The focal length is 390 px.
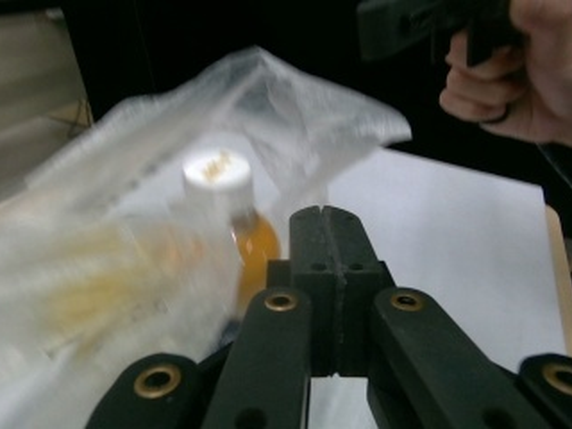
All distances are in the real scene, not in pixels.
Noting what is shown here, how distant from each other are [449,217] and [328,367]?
40.2 cm

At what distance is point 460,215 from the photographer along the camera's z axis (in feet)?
1.462

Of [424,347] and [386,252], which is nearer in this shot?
[424,347]

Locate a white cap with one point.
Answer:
(218, 172)

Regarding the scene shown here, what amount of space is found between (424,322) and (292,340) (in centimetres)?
2.3

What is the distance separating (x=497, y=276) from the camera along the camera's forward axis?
1.205 ft

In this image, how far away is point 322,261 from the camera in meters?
0.086

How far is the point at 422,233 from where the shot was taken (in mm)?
413

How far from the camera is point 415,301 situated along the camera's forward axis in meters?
0.073

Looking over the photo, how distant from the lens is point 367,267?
8.2cm

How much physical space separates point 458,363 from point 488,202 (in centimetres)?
47.3

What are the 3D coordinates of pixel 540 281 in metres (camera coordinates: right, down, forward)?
(0.242, 0.064, 0.366)

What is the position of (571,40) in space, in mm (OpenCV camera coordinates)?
(161, -99, 218)

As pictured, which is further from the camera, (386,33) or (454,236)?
(454,236)

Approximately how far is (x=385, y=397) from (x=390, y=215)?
37.9cm

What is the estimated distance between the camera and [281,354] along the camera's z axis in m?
0.059

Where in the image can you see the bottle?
[256, 245]

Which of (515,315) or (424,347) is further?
(515,315)

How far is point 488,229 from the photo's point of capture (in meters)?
0.428
